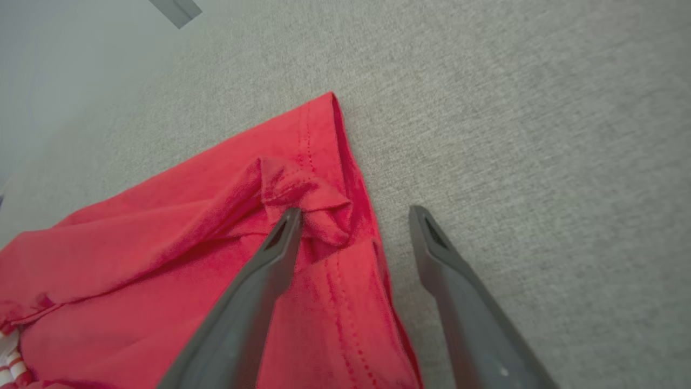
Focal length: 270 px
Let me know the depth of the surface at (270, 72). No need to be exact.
17 cm.

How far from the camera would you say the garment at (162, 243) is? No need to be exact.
13 cm.

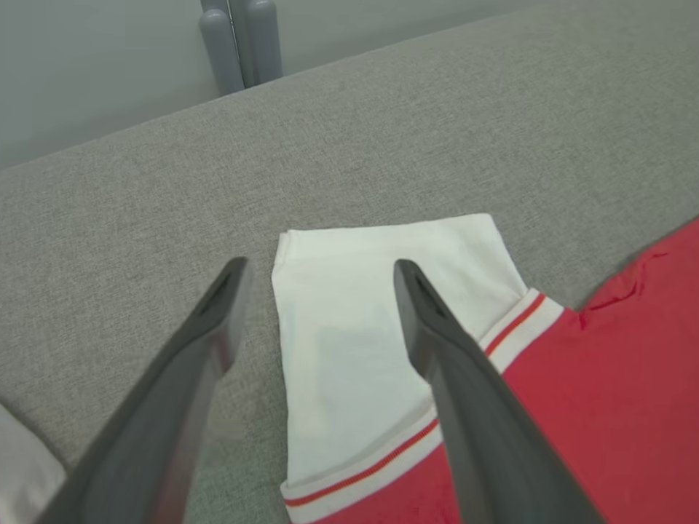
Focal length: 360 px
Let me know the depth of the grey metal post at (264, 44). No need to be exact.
49 cm.

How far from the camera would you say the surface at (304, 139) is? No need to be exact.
23 cm.

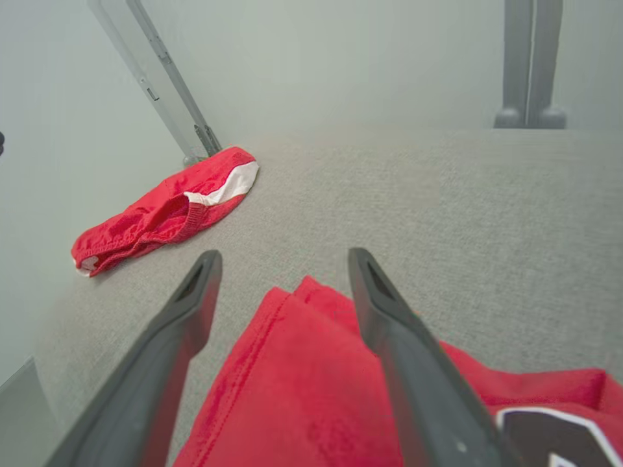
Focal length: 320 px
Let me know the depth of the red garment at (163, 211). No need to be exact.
40 cm.

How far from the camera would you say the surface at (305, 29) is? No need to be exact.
72 cm.

